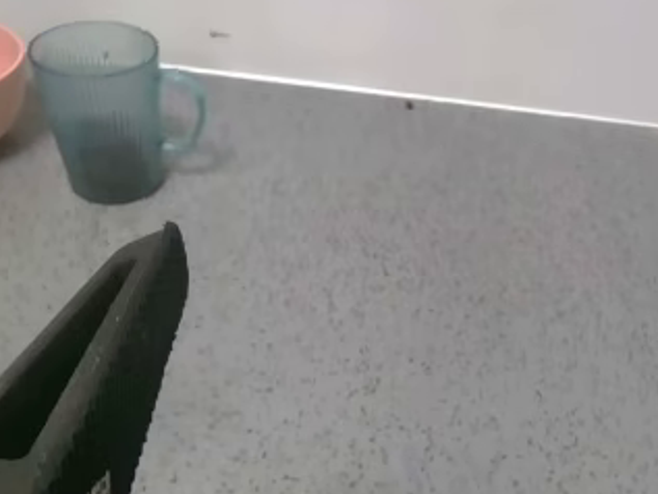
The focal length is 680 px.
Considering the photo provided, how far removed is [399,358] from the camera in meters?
0.420

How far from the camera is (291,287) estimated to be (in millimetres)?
464

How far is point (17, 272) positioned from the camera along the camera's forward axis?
1.514 ft

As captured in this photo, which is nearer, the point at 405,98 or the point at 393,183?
the point at 393,183

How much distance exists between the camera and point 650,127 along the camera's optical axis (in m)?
0.671

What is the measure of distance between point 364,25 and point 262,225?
24.7cm

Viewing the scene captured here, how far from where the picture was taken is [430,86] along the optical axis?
674 millimetres

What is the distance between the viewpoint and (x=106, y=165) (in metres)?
0.501

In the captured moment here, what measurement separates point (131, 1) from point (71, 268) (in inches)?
12.24

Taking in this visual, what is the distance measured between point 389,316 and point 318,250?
82 millimetres

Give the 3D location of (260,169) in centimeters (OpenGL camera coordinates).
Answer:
(-5.6, 6.4, -57.2)

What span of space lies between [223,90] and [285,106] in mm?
66

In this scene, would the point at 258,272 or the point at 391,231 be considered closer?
the point at 258,272

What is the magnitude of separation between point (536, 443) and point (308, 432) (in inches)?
5.16

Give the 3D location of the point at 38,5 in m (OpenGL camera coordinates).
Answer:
(-0.274, 0.229, -0.672)

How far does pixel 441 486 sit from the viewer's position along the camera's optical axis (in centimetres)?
35.1

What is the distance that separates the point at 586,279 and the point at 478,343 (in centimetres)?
11.5

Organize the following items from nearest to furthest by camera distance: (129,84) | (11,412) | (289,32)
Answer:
1. (11,412)
2. (129,84)
3. (289,32)

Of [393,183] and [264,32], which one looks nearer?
[393,183]

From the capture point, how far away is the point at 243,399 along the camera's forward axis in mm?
391

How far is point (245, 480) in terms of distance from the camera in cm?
35.0

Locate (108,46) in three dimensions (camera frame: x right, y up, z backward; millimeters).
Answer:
(-158, 144, -509)

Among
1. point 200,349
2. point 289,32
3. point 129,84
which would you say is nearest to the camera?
point 200,349
